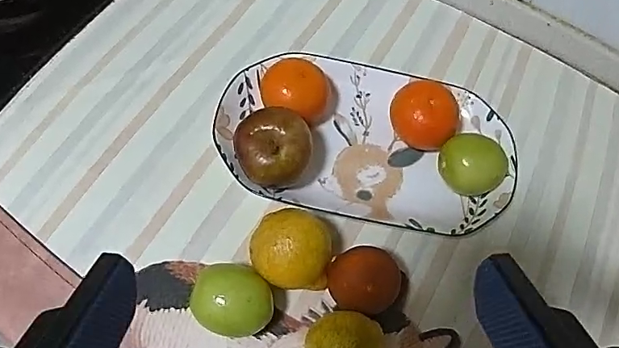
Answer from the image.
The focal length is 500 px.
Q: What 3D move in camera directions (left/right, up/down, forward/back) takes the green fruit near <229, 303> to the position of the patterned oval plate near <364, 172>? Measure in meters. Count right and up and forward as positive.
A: (0.105, 0.082, 0.107)
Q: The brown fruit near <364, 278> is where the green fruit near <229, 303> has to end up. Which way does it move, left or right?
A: right
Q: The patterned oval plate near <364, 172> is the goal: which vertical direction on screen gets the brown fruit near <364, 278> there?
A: up
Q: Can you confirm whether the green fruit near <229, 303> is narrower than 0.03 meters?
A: No.
